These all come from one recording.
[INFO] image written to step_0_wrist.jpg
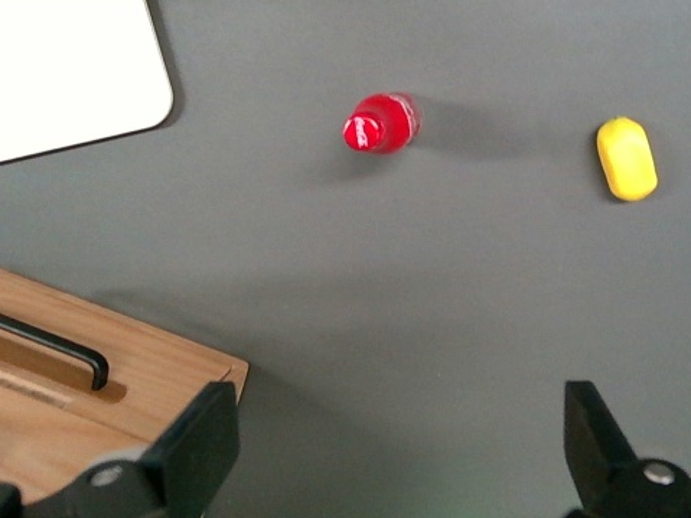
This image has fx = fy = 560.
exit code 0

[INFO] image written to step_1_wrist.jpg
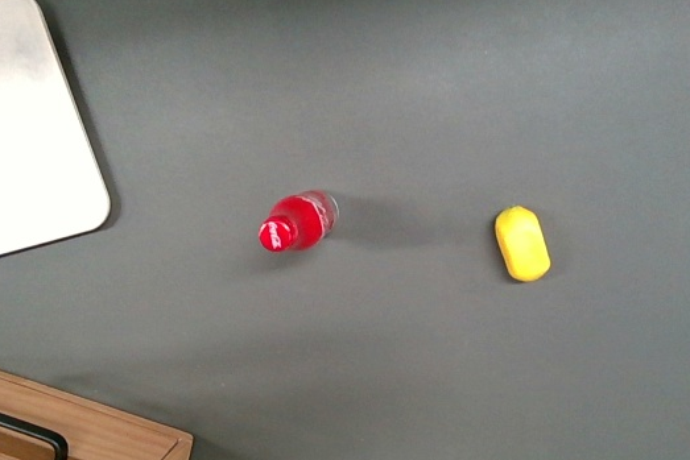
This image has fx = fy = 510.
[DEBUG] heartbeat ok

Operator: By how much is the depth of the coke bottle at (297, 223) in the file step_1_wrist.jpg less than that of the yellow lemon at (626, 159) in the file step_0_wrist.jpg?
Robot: 3.8in
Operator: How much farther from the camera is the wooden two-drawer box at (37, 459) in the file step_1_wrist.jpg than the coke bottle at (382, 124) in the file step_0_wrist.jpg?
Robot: 4.9in
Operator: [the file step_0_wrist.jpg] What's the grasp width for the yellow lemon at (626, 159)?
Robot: ~1.8in
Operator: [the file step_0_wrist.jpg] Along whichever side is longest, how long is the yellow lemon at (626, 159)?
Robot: ~3.2in
